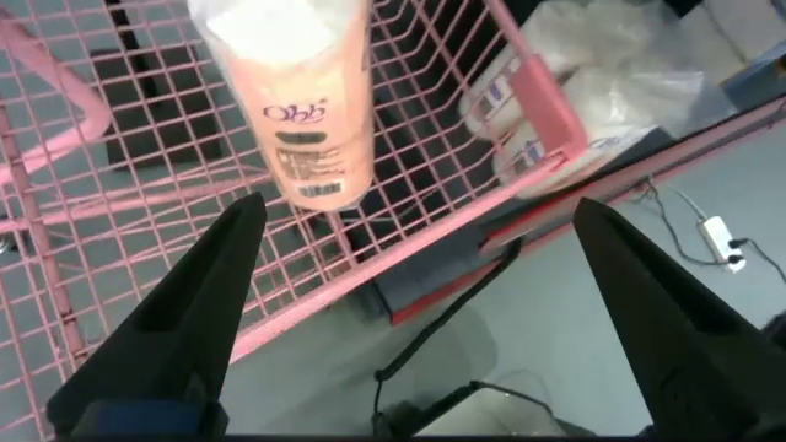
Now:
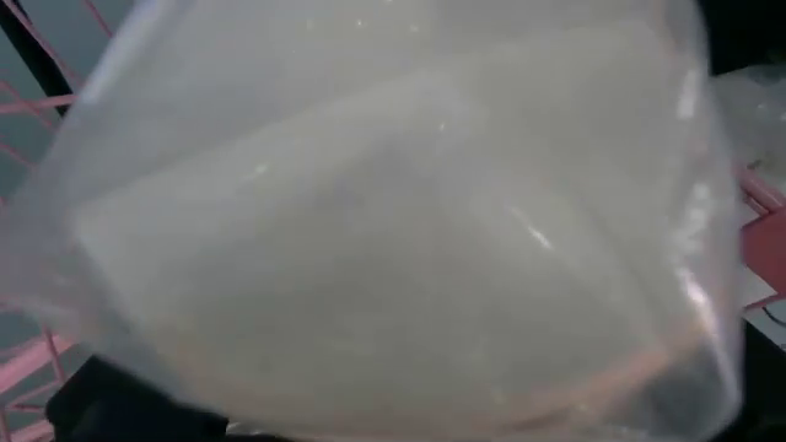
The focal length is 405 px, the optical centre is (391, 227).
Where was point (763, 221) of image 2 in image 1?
[527, 68]
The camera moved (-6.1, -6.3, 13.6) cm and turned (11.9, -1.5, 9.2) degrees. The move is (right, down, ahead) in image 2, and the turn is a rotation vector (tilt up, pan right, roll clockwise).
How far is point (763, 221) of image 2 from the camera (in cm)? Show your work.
Same point in image 1: (527, 68)
Lens distortion: small
Corrected for the turn = (527, 68) rotated by (-11.9, 1.5, -9.2) degrees = (511, 139)
Shift in x = 511 − 763 = -252 px
Pixels from centre = 511 − 391 = 120 px
Depth = (focal length × move right − pixels from centre × move ahead) / shift = (405 × (-6.1) − 120 × 13.6) / (-252) = (-2470.5 − 1632) / (-252) = -4102.5 / (-252) = 16.3 cm
